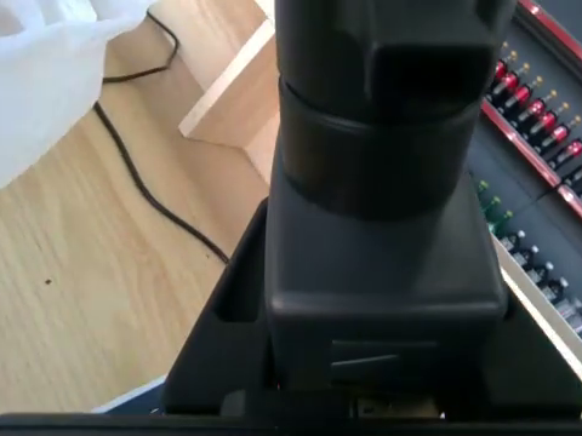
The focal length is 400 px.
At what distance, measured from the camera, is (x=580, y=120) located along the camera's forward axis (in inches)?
65.42

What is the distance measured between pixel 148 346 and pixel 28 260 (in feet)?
0.297

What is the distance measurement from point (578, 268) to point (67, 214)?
6.586 feet

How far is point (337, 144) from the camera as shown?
65 millimetres

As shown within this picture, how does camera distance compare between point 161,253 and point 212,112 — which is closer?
point 161,253

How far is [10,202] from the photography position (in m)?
0.268

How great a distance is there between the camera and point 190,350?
7.7cm

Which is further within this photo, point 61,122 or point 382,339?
point 61,122

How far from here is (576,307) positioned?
1665mm

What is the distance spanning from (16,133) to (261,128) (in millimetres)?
308

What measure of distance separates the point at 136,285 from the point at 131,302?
0.052 feet

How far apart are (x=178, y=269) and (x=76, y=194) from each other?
0.318ft

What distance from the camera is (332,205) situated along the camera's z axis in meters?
0.072

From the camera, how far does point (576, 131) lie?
1.667m

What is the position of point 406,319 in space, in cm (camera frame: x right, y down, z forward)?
(1.9, 1.6, 6.3)

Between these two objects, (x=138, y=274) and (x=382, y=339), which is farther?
(x=138, y=274)

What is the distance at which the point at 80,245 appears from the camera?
0.287 meters

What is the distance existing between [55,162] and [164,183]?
103 mm

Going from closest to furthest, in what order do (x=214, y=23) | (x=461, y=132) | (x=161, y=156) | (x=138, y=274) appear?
(x=461, y=132)
(x=138, y=274)
(x=161, y=156)
(x=214, y=23)

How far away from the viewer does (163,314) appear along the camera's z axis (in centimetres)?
30.0

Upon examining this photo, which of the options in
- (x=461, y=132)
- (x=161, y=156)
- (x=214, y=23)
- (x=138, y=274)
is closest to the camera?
(x=461, y=132)

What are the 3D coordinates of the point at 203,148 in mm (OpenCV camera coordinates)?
(-105, -84, 488)

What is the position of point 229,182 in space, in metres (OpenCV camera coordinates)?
(-0.074, -0.044, 0.494)
